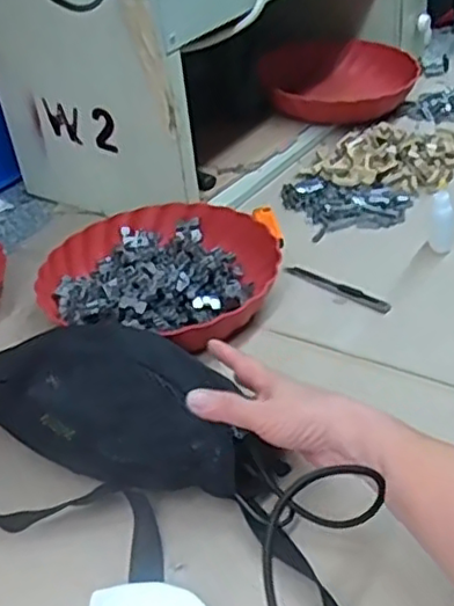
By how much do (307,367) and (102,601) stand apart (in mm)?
277

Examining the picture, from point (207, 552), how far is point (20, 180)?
692 millimetres

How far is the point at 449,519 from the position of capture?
0.395 m

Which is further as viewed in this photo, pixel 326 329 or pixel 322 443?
pixel 326 329

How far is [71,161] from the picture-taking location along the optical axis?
36.64 inches

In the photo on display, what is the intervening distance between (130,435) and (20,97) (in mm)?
561

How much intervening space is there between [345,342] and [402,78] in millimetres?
599

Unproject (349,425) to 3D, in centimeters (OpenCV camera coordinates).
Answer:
(7.9, 7.9, 46.4)

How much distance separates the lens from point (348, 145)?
985mm

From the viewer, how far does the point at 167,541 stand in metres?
0.514

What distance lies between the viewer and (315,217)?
879mm

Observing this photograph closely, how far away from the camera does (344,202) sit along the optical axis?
888 mm

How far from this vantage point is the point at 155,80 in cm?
77.1

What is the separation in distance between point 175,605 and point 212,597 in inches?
1.05

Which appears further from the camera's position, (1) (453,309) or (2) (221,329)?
(1) (453,309)

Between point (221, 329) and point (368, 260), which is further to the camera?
point (368, 260)

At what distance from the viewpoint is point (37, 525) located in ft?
1.775

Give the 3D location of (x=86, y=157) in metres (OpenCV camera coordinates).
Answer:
(-0.173, -0.179, 0.908)

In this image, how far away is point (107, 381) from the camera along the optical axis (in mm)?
538

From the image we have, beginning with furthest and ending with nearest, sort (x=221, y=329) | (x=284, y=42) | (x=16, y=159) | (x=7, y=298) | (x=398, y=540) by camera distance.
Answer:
(x=284, y=42)
(x=16, y=159)
(x=7, y=298)
(x=221, y=329)
(x=398, y=540)

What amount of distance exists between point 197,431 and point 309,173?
527 mm

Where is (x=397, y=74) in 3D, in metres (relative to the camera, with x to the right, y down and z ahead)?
(0.264, -0.351, 1.144)

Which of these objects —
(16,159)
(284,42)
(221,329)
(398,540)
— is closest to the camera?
(398,540)
